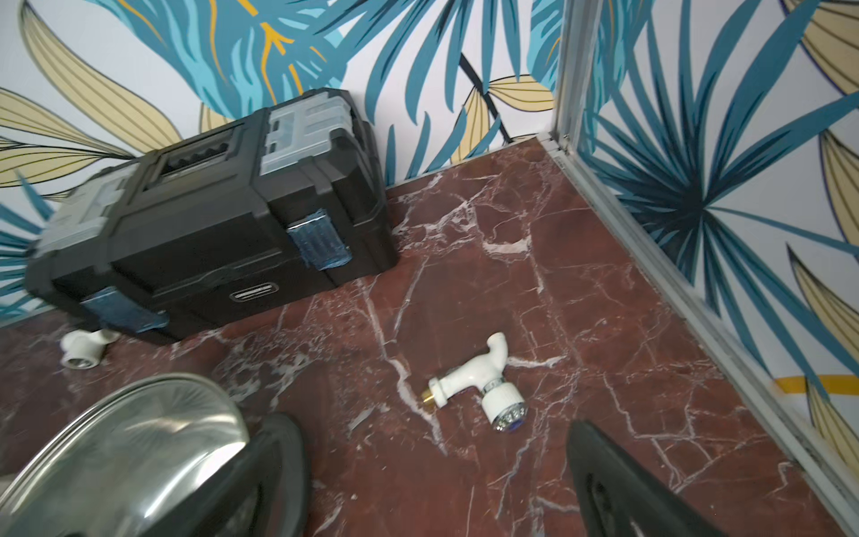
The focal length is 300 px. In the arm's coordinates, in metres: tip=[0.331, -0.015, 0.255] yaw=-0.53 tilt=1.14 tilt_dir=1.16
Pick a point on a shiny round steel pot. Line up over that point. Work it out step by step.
Shiny round steel pot: pixel (144, 446)
Spot straight below the gripper: (484, 488)
Error right in the picture ~ -0.340 m
Error up in the picture ~ 0.030 m
Picture right, in the arm's axes = (cos(yaw), sin(yaw)) = (cos(-0.53), sin(-0.53)) = (0.863, -0.506)
Picture up, in the arm's axes = (-sin(yaw), cos(yaw)) = (0.506, 0.863)
Move = error right * picture right + error up * picture up = -0.340 * (0.863, -0.506) + 0.030 * (0.506, 0.863) = (-0.278, 0.198) m
Target = tip + move = (0.331, -0.015) + (-0.278, 0.198) = (0.053, 0.183) m
Distance to move = sqrt((-0.278)**2 + 0.198**2) = 0.341 m
Lined up before moving (within 0.02 m)? 0.341 >= 0.02, so no
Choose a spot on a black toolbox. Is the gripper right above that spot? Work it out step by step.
Black toolbox: pixel (243, 219)
Spot straight below the gripper: (484, 488)
Error right in the picture ~ -0.212 m
Error up in the picture ~ 0.207 m
Picture right, in the arm's axes = (cos(yaw), sin(yaw)) = (cos(-0.53), sin(-0.53)) = (0.863, -0.506)
Picture up, in the arm's axes = (-sin(yaw), cos(yaw)) = (0.506, 0.863)
Move = error right * picture right + error up * picture up = -0.212 * (0.863, -0.506) + 0.207 * (0.506, 0.863) = (-0.078, 0.286) m
Target = tip + move = (0.331, -0.015) + (-0.078, 0.286) = (0.253, 0.271) m
Distance to move = sqrt((-0.078)**2 + 0.286**2) = 0.296 m
Lined up (within 0.02 m)? 0.296 >= 0.02, so no
